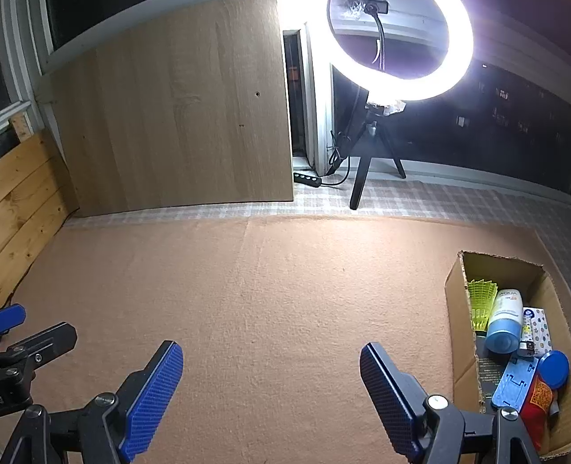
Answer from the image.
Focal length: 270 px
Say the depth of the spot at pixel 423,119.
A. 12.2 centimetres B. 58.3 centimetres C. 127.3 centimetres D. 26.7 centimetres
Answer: B. 58.3 centimetres
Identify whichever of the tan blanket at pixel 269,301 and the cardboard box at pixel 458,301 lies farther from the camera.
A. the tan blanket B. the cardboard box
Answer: A. the tan blanket
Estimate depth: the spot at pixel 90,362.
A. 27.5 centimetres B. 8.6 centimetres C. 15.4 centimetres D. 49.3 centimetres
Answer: A. 27.5 centimetres
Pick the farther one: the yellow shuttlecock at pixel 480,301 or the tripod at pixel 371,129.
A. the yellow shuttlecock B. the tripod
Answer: B. the tripod
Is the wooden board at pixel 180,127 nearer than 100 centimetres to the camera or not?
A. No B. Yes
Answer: B. Yes
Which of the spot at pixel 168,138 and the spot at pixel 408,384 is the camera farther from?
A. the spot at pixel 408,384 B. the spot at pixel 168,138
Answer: B. the spot at pixel 168,138
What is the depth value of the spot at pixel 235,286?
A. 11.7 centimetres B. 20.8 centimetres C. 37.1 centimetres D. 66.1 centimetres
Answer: C. 37.1 centimetres
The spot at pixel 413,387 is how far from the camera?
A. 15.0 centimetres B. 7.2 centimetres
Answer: B. 7.2 centimetres
